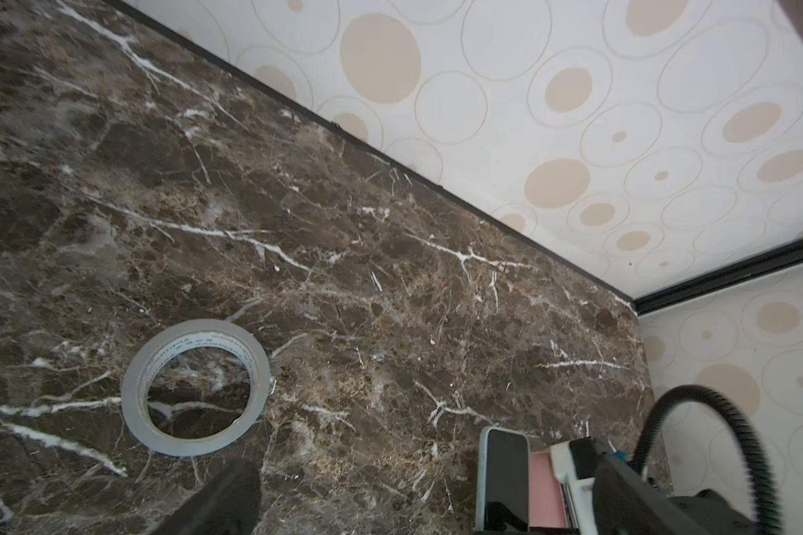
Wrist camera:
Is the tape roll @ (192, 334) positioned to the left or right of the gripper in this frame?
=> Left
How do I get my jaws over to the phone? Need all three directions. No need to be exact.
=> 83 mm to the right, 263 mm down, 154 mm forward
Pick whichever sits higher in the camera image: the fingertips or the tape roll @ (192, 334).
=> The tape roll @ (192, 334)
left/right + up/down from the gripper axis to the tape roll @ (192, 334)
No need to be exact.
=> 185 mm to the left, 64 mm down
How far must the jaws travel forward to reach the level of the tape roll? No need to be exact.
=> Roughly 163 mm
